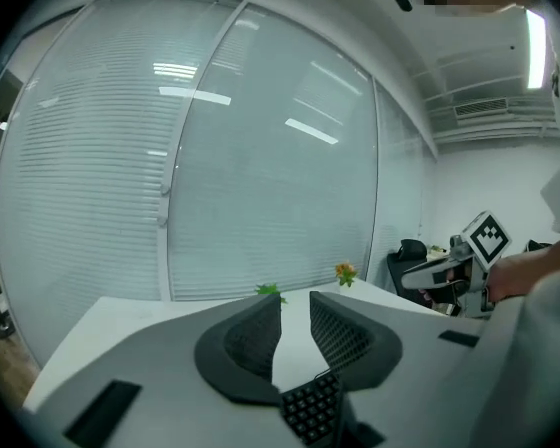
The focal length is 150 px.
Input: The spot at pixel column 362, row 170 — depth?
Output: 0.801 metres, roughly.
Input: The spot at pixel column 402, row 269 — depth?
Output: 0.965 metres, roughly.
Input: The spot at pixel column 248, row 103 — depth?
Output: 0.485 metres, roughly.
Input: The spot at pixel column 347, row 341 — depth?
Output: 0.064 metres, roughly.
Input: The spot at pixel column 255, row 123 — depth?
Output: 0.511 metres, roughly.
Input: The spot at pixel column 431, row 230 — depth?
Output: 1.597 metres, roughly.
